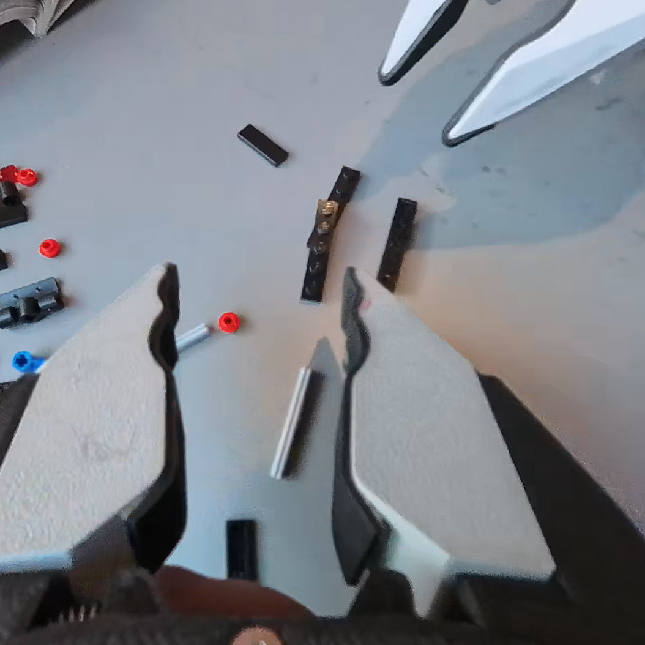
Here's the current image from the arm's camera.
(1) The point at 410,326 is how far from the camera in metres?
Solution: 0.109 m
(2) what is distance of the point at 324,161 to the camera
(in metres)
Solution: 0.213 m
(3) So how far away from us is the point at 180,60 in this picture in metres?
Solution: 0.228 m
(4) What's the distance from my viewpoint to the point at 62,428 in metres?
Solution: 0.076 m
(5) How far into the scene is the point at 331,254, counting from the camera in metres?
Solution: 0.198 m
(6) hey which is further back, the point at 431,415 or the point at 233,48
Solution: the point at 233,48
